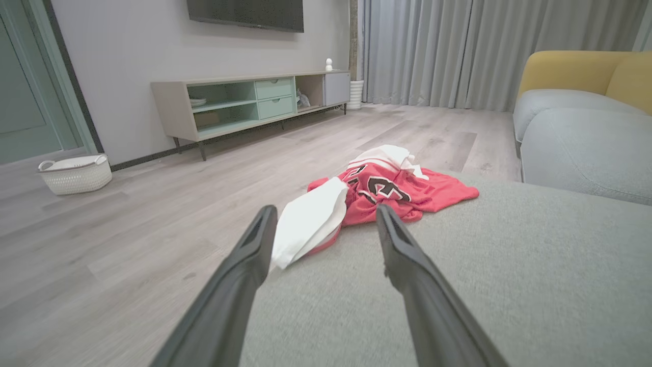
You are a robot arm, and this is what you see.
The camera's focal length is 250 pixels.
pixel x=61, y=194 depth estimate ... 132.3 cm
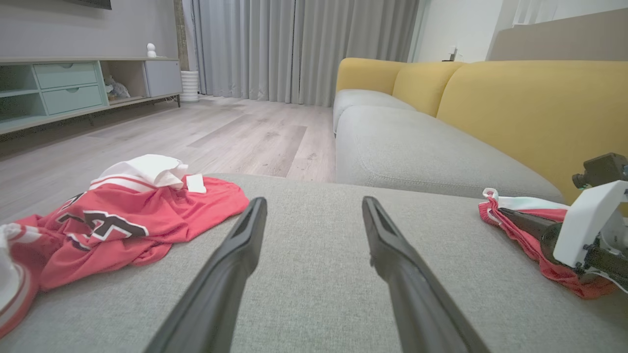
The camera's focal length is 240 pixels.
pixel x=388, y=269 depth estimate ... 8.2 cm
